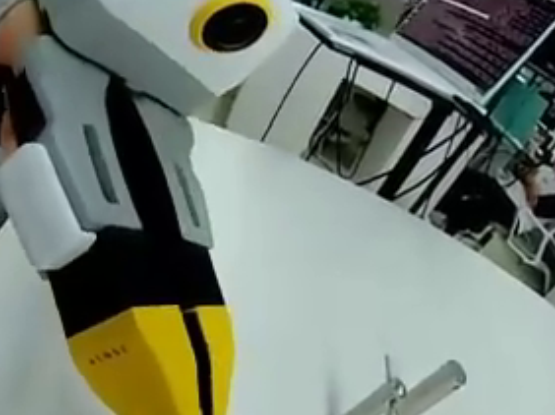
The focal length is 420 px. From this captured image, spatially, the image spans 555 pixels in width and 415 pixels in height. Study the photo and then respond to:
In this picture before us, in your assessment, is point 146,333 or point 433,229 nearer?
point 146,333

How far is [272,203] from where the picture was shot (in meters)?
0.413

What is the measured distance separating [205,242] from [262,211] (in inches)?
9.79

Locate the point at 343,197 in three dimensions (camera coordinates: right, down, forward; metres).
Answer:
(0.080, -0.014, 0.502)

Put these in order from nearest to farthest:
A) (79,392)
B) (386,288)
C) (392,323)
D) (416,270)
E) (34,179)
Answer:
(34,179) → (79,392) → (392,323) → (386,288) → (416,270)

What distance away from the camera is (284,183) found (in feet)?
1.500

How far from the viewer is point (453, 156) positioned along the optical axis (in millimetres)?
1758

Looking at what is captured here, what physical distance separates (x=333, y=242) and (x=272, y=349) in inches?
6.49

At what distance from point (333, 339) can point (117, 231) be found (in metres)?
0.240

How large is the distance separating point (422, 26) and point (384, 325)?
62.6cm

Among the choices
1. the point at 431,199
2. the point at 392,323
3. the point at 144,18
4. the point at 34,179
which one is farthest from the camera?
the point at 431,199

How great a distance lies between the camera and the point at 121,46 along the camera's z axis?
0.117 m

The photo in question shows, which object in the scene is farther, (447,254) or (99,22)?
(447,254)

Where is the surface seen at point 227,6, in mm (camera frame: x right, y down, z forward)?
(-12, -64, 120)

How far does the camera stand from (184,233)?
13.6 cm

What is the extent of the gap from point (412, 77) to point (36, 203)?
0.519 metres

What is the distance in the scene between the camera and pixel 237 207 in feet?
1.247

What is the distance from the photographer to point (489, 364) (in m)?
0.394

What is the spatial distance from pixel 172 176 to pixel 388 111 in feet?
7.408

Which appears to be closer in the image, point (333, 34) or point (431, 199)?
point (333, 34)

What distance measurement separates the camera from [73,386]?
0.182 meters

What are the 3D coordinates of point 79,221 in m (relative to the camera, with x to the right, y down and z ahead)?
(-0.047, 0.002, 0.092)

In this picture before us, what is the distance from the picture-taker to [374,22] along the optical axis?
277.5 cm
